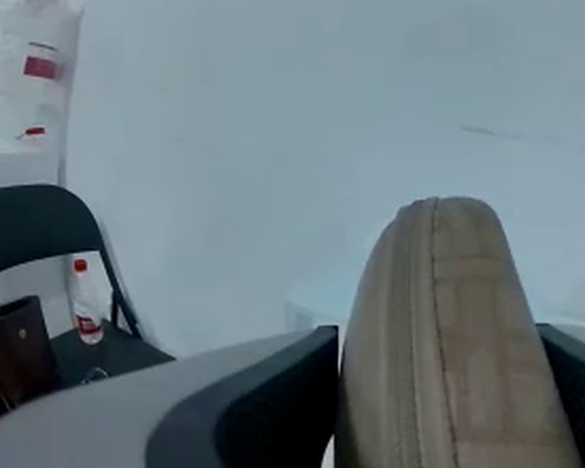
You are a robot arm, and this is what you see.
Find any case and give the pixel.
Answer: (452, 452)
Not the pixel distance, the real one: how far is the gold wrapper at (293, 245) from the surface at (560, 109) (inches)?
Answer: Not in the image.
